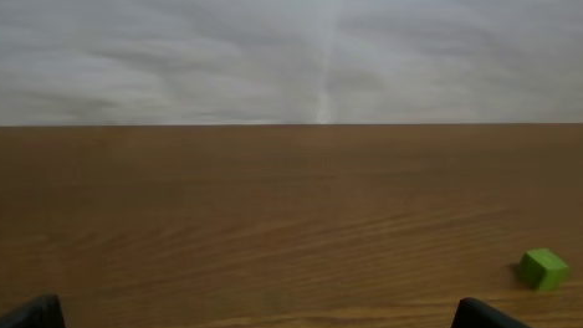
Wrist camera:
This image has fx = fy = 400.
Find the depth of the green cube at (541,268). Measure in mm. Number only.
386
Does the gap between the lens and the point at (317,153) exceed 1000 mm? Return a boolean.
false
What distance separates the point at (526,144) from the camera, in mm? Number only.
727
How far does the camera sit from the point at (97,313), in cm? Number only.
29.3
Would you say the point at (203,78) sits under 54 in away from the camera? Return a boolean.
true
